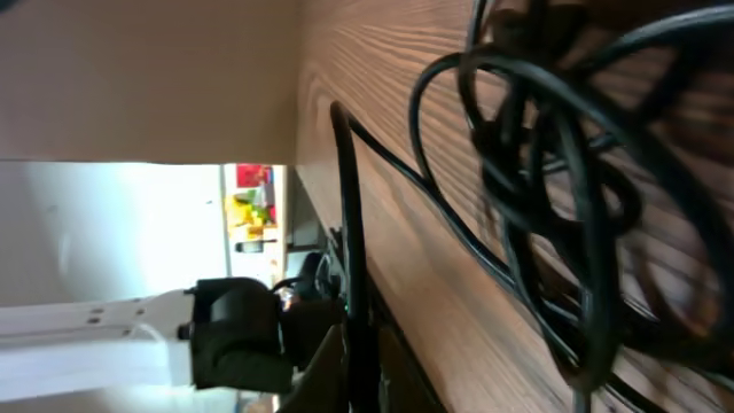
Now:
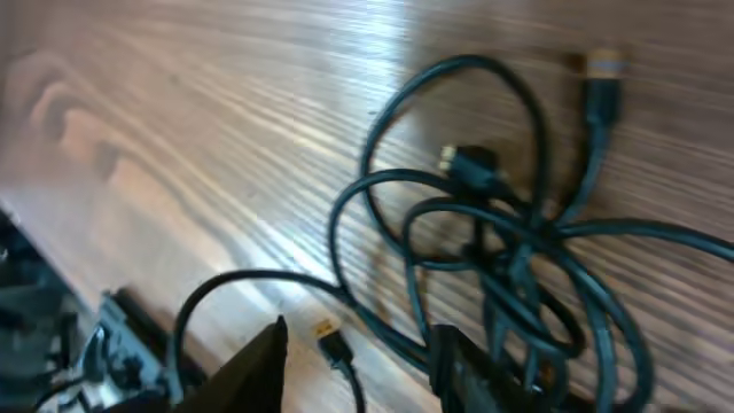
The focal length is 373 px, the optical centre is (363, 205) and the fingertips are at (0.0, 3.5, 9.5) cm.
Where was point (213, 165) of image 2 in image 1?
[380, 113]
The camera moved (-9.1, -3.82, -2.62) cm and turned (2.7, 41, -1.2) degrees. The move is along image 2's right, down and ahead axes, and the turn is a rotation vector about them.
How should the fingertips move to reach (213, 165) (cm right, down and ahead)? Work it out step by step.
In image 1: (380, 113)
Lens distortion: small
Without the rotation = (380, 113) rotated by (-2.7, -41, 1.2) degrees = (72, 107)
Shift in x = 72 - 213 = -141 px
Pixels from centre = 72 - 363 = -291 px
Depth = (focal length * move right - pixels from centre * move ahead) / shift = (373 * (-9.1) - (-291) * (-2.62)) / (-141) = (-3394.3 - 762.42) / (-141) = -4156.72 / (-141) = 29.5 cm
Right of the camera = (x - centre x) * depth / focal length = (213 - 363) * 29.5 / 373 = -11.9 cm
Down from the camera = (y - centre y) * depth / focal length = (165 - 205) * 29.5 / 373 = -3.2 cm
From the fingertips = (right, down, depth) - fingertips = (-11.9, -3.2, 29.5) - (0.0, 3.5, 9.5) = (-11.9, -6.7, 20.0) cm
Would closing now pinch that exact spot? no
